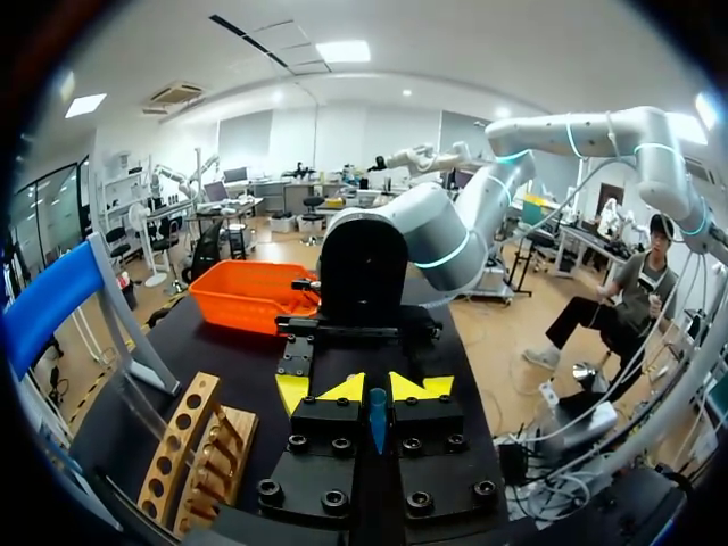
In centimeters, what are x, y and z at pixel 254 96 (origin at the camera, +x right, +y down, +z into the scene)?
(-213.4, -332.0, 285.5)

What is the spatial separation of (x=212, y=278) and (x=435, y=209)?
491mm

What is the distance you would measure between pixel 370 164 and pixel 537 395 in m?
4.839

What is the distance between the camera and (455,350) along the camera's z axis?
432 millimetres

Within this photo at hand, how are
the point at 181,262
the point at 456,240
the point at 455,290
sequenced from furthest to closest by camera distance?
the point at 181,262 → the point at 455,290 → the point at 456,240

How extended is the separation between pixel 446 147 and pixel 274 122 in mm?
3851

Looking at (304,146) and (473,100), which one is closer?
(473,100)

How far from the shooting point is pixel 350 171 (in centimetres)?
367.1

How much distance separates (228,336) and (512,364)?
1635 millimetres

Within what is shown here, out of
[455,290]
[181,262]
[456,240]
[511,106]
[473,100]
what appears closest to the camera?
[456,240]

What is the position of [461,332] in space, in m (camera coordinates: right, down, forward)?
(0.636, 0.356, 1.701)

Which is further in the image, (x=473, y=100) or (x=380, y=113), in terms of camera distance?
(x=380, y=113)

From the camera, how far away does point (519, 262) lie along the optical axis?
3197mm

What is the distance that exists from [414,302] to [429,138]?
4972mm

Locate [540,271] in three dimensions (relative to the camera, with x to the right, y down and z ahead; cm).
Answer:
(246.3, -20.4, 300.2)

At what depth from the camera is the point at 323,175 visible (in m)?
3.950

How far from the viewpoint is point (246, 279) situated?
51.6 centimetres

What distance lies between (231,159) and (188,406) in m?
6.353

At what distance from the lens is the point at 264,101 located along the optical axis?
10.979 ft

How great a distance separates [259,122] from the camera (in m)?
4.164

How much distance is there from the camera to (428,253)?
0.344 m

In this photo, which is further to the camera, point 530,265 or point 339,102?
point 339,102

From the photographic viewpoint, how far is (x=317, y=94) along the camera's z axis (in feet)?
11.110
